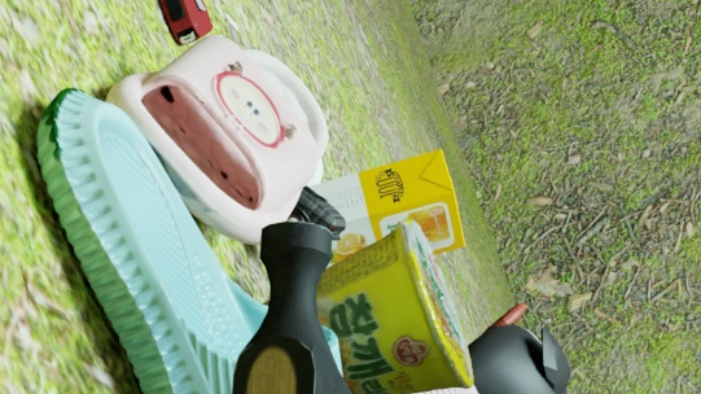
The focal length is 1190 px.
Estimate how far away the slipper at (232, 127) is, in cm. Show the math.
Opposite edges: (130, 75), (257, 244)
True size across the view ≈ 11.4 cm
Apparent size = √((257 − 130)² + (244 − 75)²) = 211 px
Depth = focal length × true size ÷ apparent size = 1190 × 11.4 ÷ 211 = 64.3 cm
